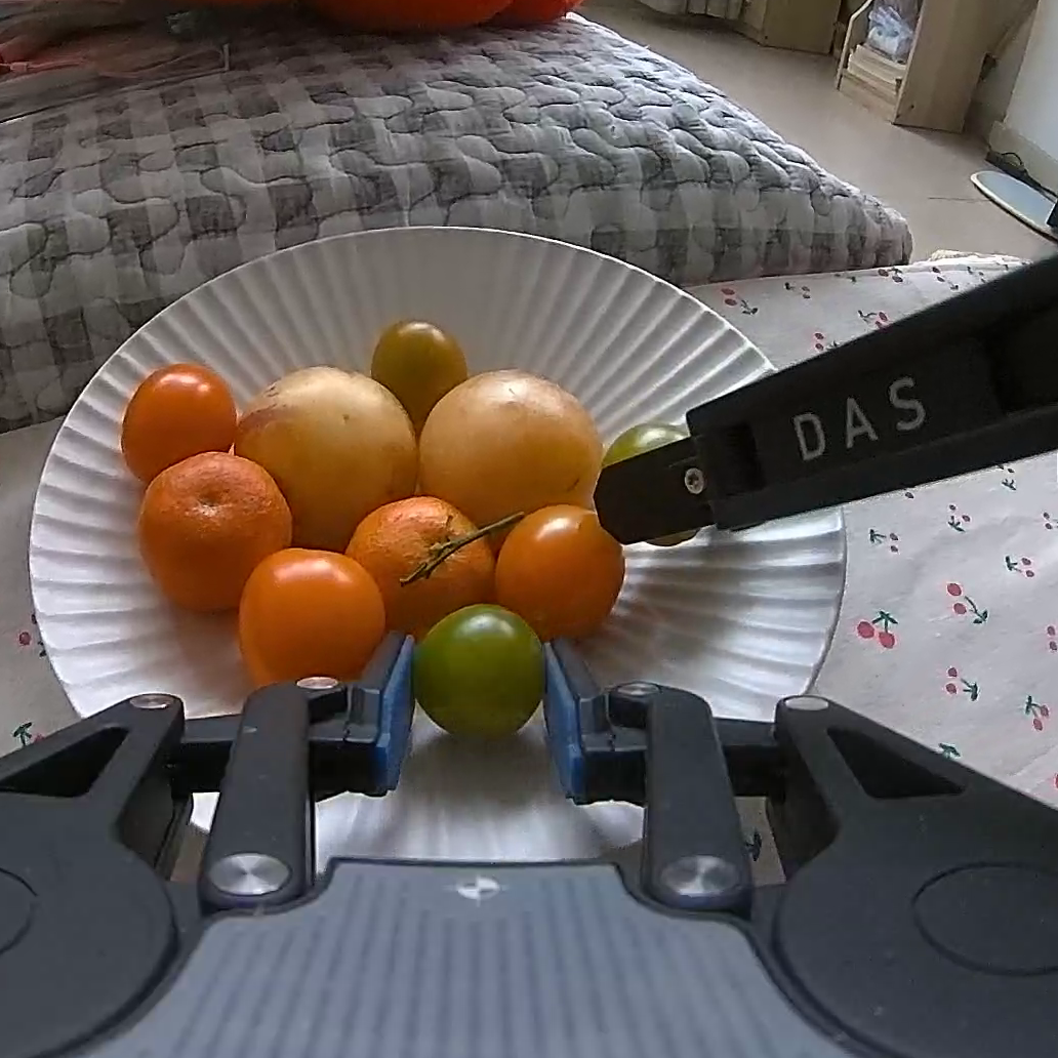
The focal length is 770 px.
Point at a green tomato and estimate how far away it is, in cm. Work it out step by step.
Position in the image: (478, 668)
Edges: (478, 605), (478, 738)
Size in the image = 738 - 605 = 133 px
Real size ≈ 2.6 cm
Depth = focal length * real size / size in the image = 770 * 2.6 / 133 = 15.1 cm
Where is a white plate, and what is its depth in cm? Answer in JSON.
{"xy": [714, 350], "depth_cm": 22.8}
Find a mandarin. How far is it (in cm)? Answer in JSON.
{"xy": [213, 517], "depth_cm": 16.4}
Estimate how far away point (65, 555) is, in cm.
16.8
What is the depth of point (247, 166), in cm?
25.8
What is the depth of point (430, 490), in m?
0.200
